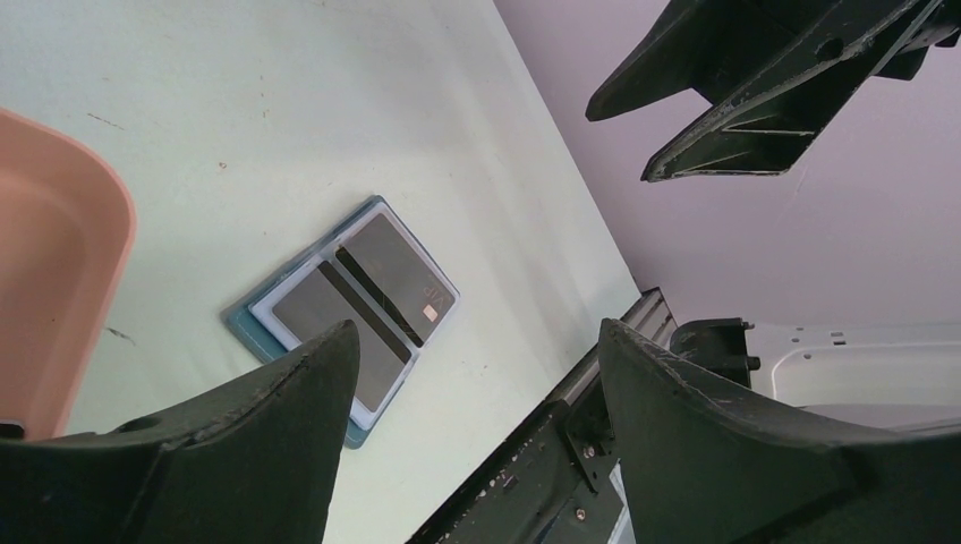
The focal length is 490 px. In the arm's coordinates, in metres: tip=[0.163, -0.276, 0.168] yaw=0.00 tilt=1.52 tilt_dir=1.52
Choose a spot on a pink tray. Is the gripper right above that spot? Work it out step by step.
Pink tray: at (68, 220)
Going straight down, the gripper lands at: (241, 438)
Error right in the picture: about -0.104 m
Error up in the picture: about 0.072 m
Picture right, in the arm's axes = (cos(yaw), sin(yaw)) = (cos(0.00), sin(0.00)) = (1.000, 0.000)
Picture up, in the arm's axes = (-sin(yaw), cos(yaw)) = (0.000, 1.000)
Move = error right * picture right + error up * picture up = -0.104 * (1.000, 0.000) + 0.072 * (0.000, 1.000) = (-0.104, 0.072) m
New position = tip + move = (0.163, -0.276) + (-0.104, 0.072) = (0.059, -0.204) m
Distance to move = sqrt((-0.104)^2 + 0.072^2) = 0.126 m
Lined up (within 0.02 m)? 0.126 >= 0.02, so no
